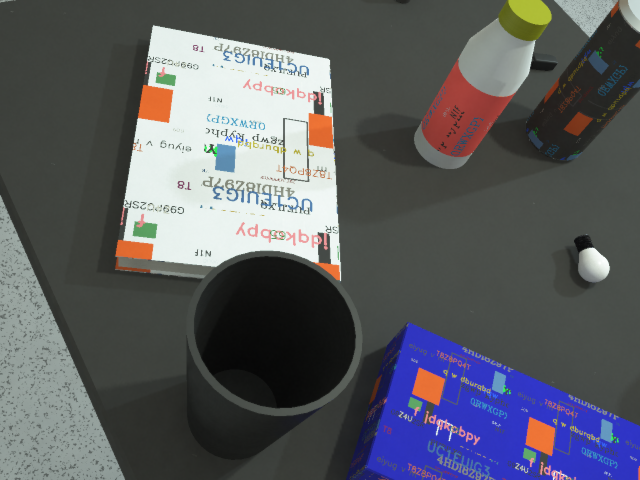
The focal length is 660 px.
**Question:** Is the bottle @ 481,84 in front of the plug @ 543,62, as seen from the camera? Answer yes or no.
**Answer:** Yes

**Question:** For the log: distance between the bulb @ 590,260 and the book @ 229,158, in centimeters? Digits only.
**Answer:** 26.7

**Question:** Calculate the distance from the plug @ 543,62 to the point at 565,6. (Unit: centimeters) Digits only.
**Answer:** 151.3

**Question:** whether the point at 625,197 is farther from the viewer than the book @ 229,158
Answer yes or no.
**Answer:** Yes

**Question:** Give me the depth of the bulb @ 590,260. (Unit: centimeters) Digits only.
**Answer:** 47.3

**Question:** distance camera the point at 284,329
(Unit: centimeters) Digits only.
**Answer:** 33.4

